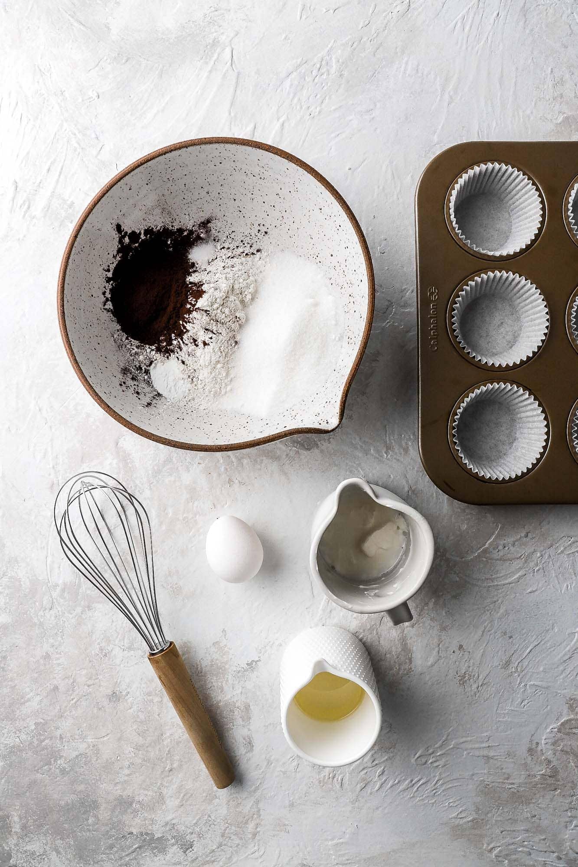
Is the camera more than 30 in away from the white ceramic pitcher at (389,588)? (Y/N)
N.
Is the camera more than 28 in away from the white paper cupcake liner at (494,436)? (Y/N)
N.
Is the camera more than 10 in away from the white egg? (Y/N)
Y.
Is the camera more than 10 in away from the metal whisk? (Y/N)
Y.
Is the camera more than 10 in away from the speckled ceramic bowl at (233,213)? (Y/N)
Y.
Is the camera more than 9 in away from pixel (136,327)? (Y/N)
Y.
is the camera less than 8.9 in away from pixel (262,180)
(Y/N)
N.
How far from the camera would you say pixel (245,337) is in inches?
19.5 in.
